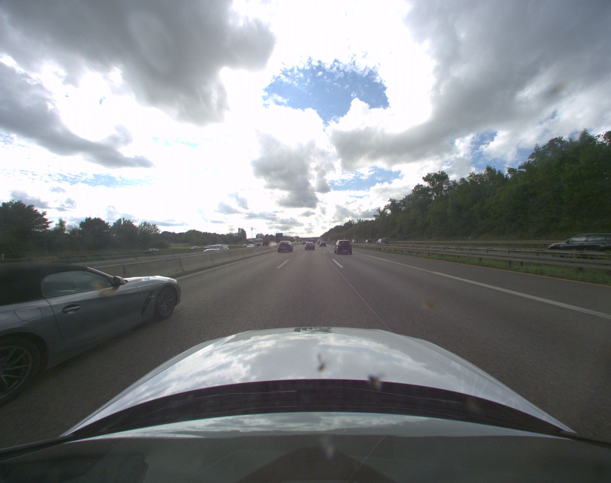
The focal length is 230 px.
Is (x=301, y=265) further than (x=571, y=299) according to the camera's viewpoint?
Yes

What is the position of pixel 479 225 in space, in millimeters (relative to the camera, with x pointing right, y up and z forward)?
(26900, 2218, 36145)

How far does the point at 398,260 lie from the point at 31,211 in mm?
59716

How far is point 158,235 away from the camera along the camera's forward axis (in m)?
69.8

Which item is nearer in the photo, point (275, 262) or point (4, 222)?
point (275, 262)

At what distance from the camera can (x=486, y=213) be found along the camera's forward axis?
117 ft

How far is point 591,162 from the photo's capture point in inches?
913

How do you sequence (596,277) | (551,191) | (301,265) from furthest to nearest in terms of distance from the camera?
(551,191) → (301,265) → (596,277)

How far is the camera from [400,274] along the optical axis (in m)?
9.87

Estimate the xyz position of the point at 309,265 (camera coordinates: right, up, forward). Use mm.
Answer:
(2, -1587, 14304)

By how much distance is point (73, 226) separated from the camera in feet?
162

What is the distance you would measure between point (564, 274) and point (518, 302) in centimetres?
571

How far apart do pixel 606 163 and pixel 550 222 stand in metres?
6.66

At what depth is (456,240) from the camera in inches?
1445

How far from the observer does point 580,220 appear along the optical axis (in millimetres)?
22794

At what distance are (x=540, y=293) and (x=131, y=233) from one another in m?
75.3

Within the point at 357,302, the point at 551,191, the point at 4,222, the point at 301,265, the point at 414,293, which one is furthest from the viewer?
the point at 4,222

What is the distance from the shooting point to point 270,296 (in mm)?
6367

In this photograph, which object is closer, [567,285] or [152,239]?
[567,285]

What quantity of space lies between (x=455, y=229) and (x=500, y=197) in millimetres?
9943

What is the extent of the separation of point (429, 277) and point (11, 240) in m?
58.8

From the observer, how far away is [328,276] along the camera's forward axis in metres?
9.77

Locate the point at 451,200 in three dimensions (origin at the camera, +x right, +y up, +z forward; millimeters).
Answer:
(31782, 8836, 51369)
